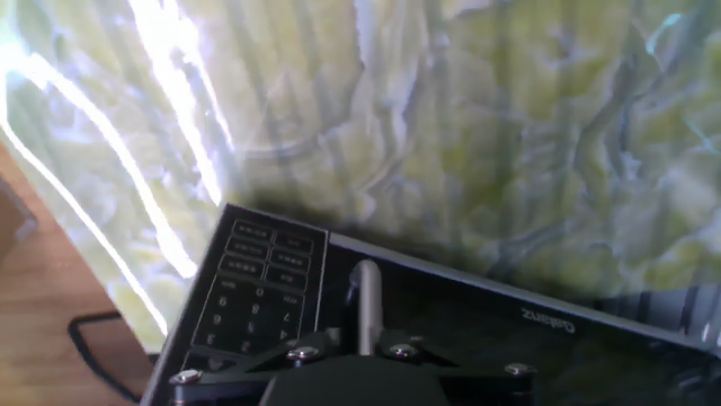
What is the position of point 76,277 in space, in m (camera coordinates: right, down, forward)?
(-0.967, 0.265, 1.721)

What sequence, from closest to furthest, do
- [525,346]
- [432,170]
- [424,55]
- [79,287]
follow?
[424,55] → [432,170] → [525,346] → [79,287]

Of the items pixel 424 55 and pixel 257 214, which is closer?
pixel 424 55

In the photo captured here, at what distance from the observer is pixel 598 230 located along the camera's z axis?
1.344 feet

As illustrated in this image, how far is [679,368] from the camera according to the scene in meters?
0.461

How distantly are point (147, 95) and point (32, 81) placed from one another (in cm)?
7.6

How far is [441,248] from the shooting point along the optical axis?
42.5 cm

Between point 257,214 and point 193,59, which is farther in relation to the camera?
point 257,214

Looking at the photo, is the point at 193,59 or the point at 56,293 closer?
the point at 193,59

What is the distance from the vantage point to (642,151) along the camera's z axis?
366 millimetres

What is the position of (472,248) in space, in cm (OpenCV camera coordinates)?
(9.1, 4.1, 42.5)

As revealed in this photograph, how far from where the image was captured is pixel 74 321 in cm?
183.9

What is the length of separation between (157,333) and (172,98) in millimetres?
249

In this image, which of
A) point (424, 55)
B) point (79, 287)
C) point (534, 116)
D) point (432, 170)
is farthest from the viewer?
point (79, 287)

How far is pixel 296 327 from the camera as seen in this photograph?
303 mm

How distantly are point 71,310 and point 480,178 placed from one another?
1870 millimetres

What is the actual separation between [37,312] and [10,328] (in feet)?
0.559

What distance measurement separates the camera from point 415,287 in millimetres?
375

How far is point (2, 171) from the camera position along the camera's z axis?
1.474m

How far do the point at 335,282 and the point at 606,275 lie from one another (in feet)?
0.804

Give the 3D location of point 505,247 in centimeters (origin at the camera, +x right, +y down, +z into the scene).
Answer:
(11.7, 4.0, 42.3)

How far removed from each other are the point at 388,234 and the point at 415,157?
0.076 metres

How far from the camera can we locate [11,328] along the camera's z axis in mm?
1895
